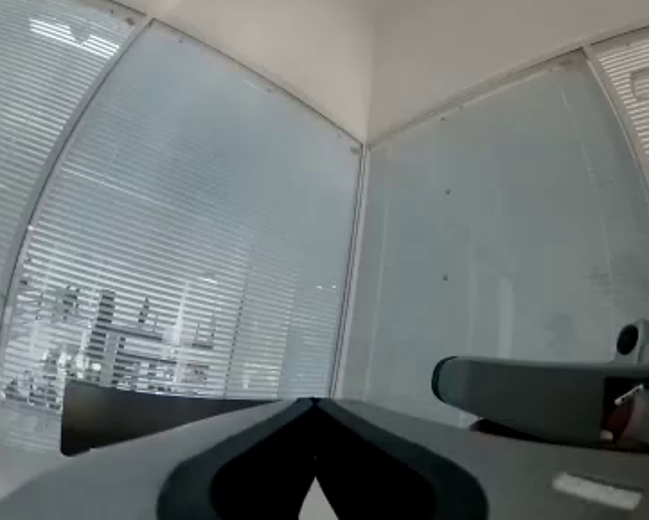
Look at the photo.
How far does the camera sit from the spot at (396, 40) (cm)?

~146.9 cm

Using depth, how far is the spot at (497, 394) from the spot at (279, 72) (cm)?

~136.3 cm

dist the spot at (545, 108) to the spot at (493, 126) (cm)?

~20.7 cm

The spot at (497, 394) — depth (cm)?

~8.9 cm

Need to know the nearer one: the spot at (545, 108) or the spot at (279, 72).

the spot at (545, 108)

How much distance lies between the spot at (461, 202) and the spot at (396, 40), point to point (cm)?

~131.7 cm

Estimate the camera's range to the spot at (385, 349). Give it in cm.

~101.4 cm

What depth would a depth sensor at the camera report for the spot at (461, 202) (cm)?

~94.2 cm

